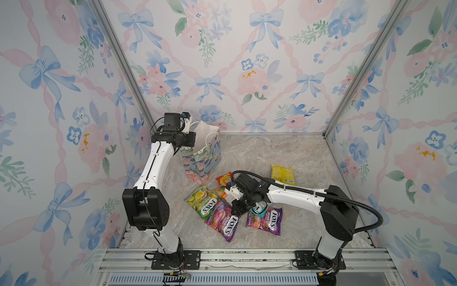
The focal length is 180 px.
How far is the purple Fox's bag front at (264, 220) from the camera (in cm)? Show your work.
Opposite edges: (246, 219), (281, 221)
Physical size ≈ 16.8 cm
Size in pixels = √((281 - 246)² + (221 - 219)²) = 35 px
Distance = focal length · physical size / size in pixels = 180 · 16.8 / 35 = 86.4 cm
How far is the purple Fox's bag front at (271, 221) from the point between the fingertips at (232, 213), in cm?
18.9
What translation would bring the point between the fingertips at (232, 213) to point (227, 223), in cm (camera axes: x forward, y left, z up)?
-1.2, 2.0, -4.0
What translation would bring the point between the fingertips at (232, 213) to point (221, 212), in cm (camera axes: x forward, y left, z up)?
0.7, 5.0, 0.5
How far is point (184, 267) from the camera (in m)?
0.733
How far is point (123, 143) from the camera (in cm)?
89.9
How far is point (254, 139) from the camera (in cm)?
120.7
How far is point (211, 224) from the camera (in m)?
0.829
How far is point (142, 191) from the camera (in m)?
0.457
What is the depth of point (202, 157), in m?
0.838
